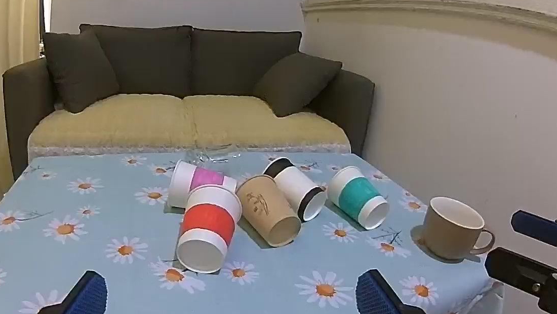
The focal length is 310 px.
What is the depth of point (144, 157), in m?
0.64
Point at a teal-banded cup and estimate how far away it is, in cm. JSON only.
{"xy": [351, 192], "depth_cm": 46.5}
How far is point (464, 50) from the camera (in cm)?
64.8
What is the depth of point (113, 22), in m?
1.34
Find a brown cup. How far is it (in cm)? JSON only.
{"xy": [267, 210], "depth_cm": 39.6}
